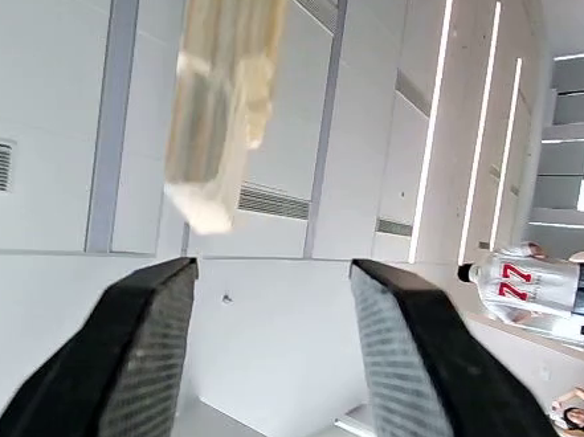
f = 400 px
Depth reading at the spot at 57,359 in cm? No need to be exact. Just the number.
6

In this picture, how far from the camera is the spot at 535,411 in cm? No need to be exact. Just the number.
5

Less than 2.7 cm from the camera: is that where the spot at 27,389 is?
no

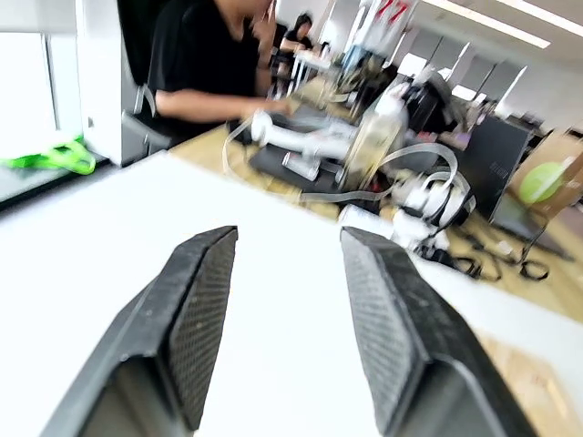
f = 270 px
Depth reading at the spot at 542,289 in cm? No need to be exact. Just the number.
55

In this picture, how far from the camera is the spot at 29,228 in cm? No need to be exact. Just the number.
28

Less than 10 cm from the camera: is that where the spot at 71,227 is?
no

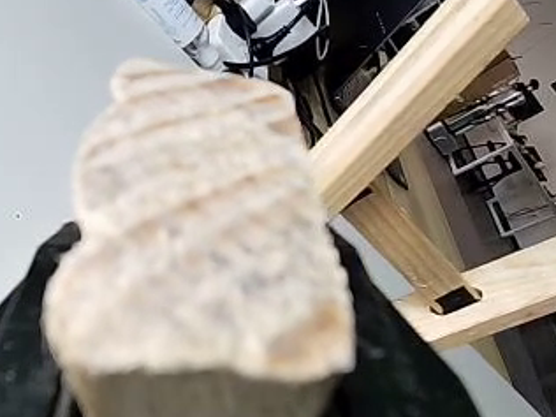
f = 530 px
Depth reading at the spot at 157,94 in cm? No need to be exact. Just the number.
7

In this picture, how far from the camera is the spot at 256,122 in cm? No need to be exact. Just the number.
7

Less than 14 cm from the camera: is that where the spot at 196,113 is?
yes

